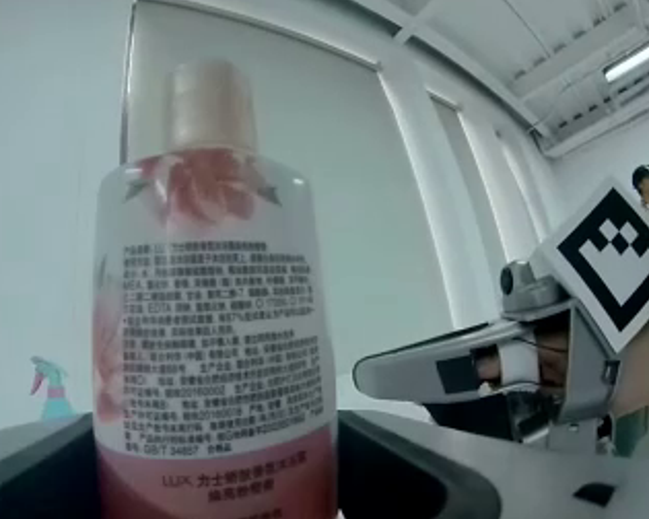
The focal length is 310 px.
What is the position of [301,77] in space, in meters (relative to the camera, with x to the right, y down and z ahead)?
(-0.071, -0.888, 1.406)

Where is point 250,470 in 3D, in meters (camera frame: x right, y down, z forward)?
(-0.016, 0.054, 0.068)

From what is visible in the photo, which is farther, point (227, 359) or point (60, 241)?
point (60, 241)

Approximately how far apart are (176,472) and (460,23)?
112.58 inches

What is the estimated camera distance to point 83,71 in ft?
2.024

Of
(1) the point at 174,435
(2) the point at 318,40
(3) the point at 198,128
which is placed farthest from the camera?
(2) the point at 318,40

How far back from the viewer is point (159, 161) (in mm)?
72

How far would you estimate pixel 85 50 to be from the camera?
630 millimetres

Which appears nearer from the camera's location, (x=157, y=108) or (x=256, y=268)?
(x=256, y=268)

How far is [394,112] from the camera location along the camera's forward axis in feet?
6.009

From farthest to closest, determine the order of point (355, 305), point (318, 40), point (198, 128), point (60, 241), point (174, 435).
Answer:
point (318, 40) → point (355, 305) → point (60, 241) → point (198, 128) → point (174, 435)

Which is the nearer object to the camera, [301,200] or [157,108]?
[301,200]

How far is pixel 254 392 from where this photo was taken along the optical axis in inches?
2.82

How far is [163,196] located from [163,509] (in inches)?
3.27

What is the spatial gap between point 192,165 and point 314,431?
0.081 meters

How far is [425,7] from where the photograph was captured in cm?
166.1

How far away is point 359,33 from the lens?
5.392 feet

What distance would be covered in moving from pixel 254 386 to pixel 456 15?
2.758 meters

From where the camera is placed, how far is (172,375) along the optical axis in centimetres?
6.4

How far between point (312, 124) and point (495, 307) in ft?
4.356

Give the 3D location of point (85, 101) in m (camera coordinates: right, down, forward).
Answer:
(-0.606, -0.437, 0.608)

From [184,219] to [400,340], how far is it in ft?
4.567

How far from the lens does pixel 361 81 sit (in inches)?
67.66
